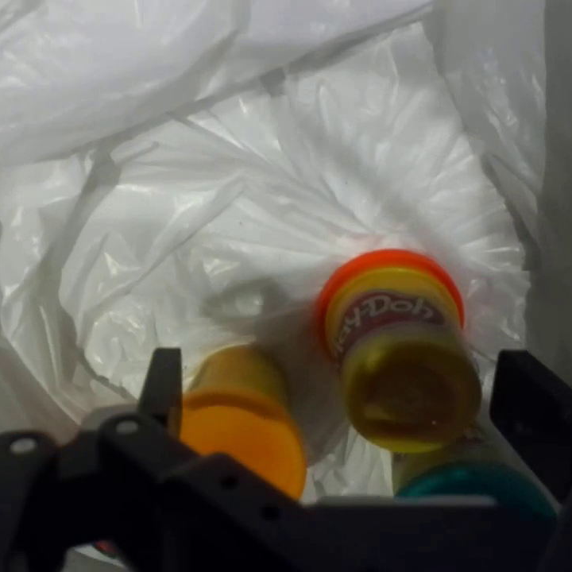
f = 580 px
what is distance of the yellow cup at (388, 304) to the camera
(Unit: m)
0.172 m

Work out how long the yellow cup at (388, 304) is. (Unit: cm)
6.7 cm

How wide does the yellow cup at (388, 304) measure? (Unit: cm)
3.6 cm

